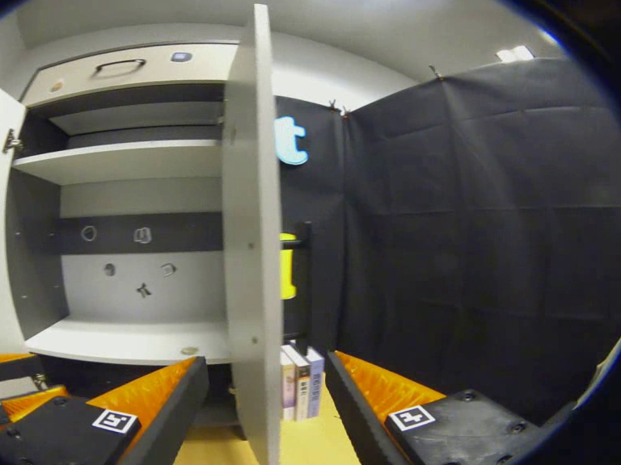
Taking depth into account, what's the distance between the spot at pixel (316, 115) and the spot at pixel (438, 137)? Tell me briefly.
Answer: Approximately 66.0 cm.
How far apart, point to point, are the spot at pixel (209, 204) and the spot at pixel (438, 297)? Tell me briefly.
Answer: The distance is about 86.2 cm.
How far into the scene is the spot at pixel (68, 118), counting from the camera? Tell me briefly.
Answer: Maybe 36.7 cm.
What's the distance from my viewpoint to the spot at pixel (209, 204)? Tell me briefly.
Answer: Approximately 64.9 cm.
